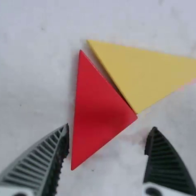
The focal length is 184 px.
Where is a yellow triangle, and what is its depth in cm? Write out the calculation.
Position in the image: (145, 71)
Endpoints: (138, 113), (149, 50)
Span in pixels = √((149 − 138)² + (113 − 50)²) = 64 px
True span ≈ 4.5 cm
Distance = focal length × true span / span in pixels = 184 × 4.5 / 64 = 12.9 cm
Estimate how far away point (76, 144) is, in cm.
14.1
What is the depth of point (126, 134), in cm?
14.9
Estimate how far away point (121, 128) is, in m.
0.138
